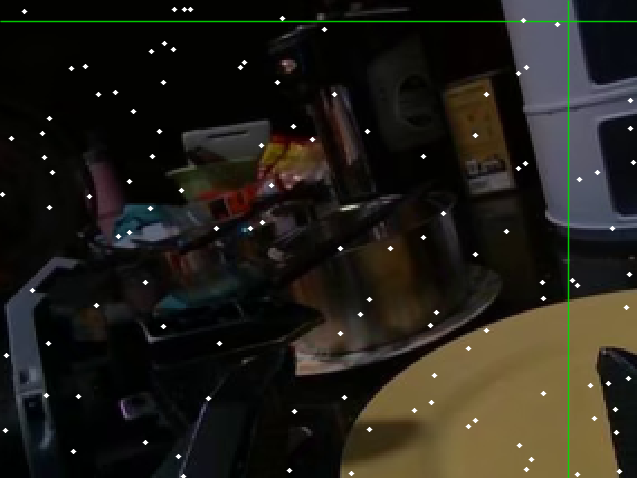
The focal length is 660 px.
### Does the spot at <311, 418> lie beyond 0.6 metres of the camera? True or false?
False

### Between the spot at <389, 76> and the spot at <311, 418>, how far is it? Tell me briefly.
~0.533 metres

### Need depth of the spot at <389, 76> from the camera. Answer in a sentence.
I'd estimate 0.800 metres.

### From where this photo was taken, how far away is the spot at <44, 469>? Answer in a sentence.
The depth is 0.204 metres.

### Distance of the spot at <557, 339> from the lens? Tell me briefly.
0.331 metres, roughly.

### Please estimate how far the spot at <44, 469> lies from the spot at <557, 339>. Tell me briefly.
Somewhere around 0.242 metres.

